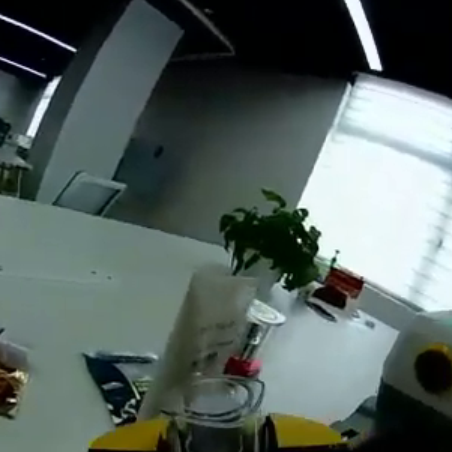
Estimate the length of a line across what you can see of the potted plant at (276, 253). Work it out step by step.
Real span ≈ 31.8 cm
Endpoints: (251, 209), (296, 288)
Span in the image = √((296 − 251)² + (288 − 209)²) = 91 px
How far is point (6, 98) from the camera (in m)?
4.03
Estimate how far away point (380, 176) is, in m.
2.15
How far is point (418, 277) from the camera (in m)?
1.99
